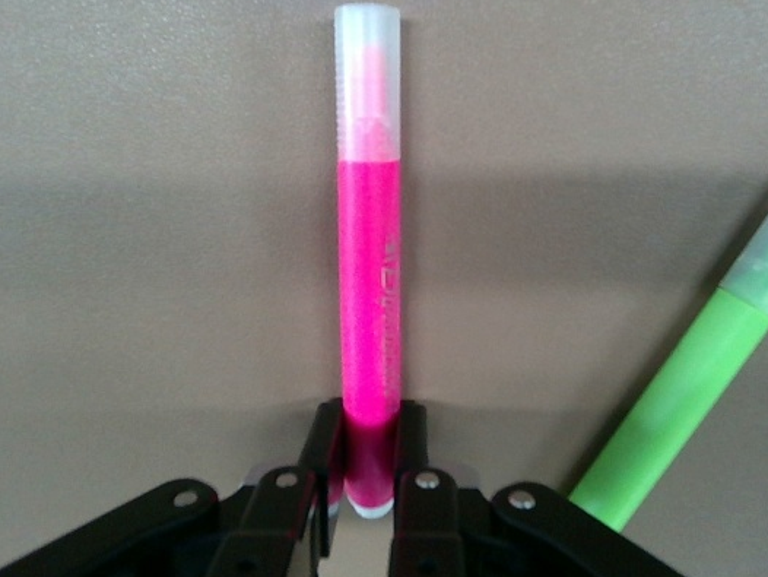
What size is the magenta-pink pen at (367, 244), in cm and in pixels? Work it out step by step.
True size ≈ 12.9 cm
Edge pixels: (367, 5), (369, 517)
Size in the image = √((369 - 367)² + (517 - 5)²) = 512 px
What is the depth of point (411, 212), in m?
0.15
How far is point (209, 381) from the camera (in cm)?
15.8
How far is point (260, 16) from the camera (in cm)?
13.8
